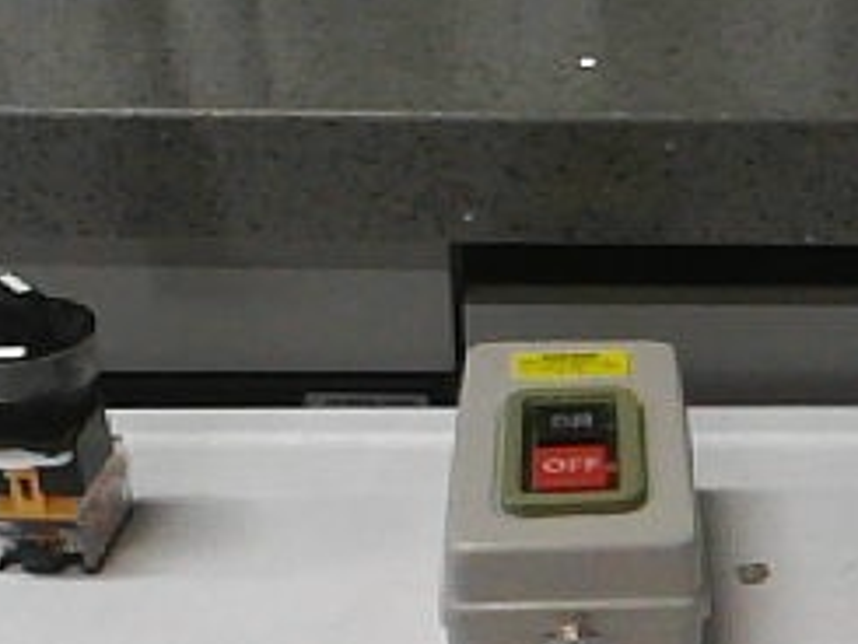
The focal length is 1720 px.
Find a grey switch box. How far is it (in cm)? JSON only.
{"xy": [572, 533], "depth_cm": 37.8}
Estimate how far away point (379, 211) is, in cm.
49.4
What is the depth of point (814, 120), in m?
0.480
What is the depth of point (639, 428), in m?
0.415
